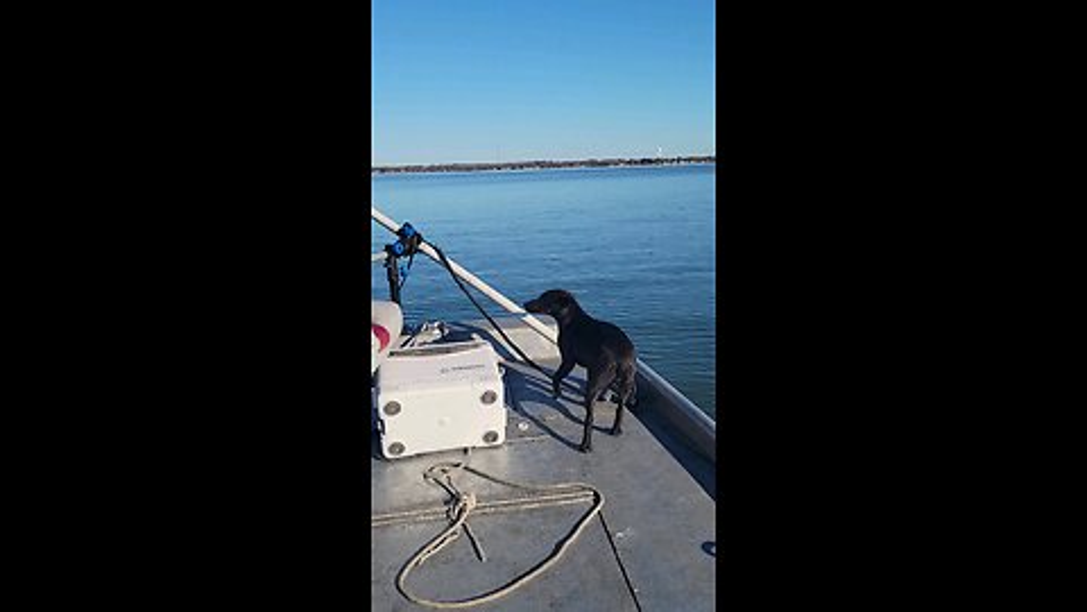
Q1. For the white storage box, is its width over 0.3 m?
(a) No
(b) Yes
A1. b

